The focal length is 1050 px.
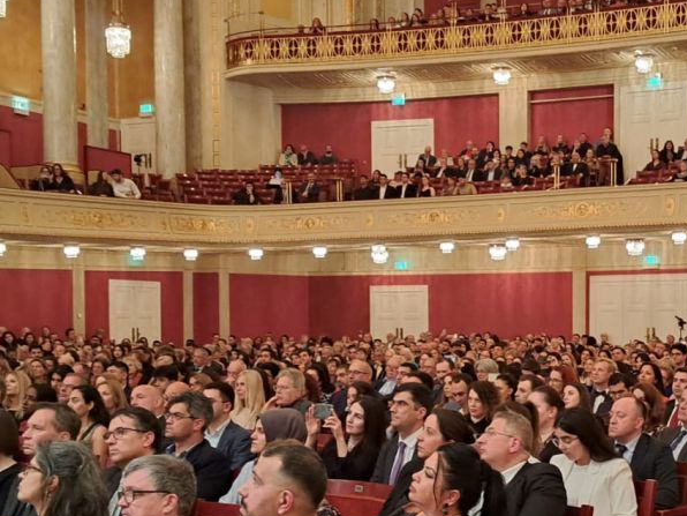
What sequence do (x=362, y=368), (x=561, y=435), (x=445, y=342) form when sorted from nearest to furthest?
(x=561, y=435) < (x=362, y=368) < (x=445, y=342)

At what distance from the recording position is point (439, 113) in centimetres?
2299

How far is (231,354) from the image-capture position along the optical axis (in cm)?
1355

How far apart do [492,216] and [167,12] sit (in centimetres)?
848

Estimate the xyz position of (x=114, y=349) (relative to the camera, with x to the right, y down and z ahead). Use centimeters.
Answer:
(-304, 127, 1495)

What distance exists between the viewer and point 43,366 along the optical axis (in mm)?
10498

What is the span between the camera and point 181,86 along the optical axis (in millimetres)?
22892

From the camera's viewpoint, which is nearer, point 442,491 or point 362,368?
point 442,491

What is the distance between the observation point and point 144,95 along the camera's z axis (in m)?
24.9

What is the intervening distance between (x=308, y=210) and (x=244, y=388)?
43.2 feet

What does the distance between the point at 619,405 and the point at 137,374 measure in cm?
576

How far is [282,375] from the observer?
21.8ft

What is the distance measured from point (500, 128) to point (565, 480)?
60.1 feet

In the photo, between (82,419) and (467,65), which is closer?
(82,419)

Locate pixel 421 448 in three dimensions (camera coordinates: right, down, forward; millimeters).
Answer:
(314, 768, 4205)

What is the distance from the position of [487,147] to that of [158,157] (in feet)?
21.8

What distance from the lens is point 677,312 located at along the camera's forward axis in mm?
19674

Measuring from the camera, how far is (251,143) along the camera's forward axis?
23.7 metres

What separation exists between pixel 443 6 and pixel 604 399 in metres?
20.4

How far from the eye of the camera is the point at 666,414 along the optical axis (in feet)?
23.7

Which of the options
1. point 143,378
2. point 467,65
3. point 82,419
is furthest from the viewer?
point 467,65

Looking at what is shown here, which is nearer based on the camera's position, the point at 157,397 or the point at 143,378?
the point at 157,397

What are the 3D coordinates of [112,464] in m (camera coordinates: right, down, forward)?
(-0.99, 0.91, 4.74)
